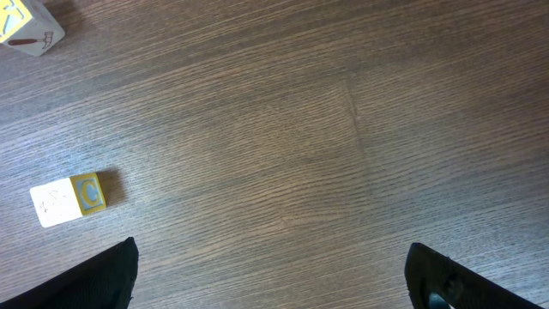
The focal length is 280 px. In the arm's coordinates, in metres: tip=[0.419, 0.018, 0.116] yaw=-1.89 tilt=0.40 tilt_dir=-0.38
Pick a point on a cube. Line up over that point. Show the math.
Cube: at (67, 198)
Going straight down, the gripper lands at: (268, 192)
Error right in the image ≈ -0.141 m
Error up in the image ≈ 0.000 m
Image right, in the arm's axes = (cos(yaw), sin(yaw)) = (cos(-1.89), sin(-1.89)) = (-0.314, -0.949)
Image up, in the arm's axes = (-sin(yaw), cos(yaw)) = (0.949, -0.314)
Move = error right * image right + error up * image up = -0.141 * (-0.314, -0.949) + 0.000 * (0.949, -0.314) = (0.044, 0.134) m
Goal = tip + move = (0.419, 0.018) + (0.044, 0.134) = (0.463, 0.152) m
Distance to move = sqrt(0.044^2 + 0.134^2) = 0.141 m
Lined up before the move (within 0.02 m)? 0.141 >= 0.02, so no
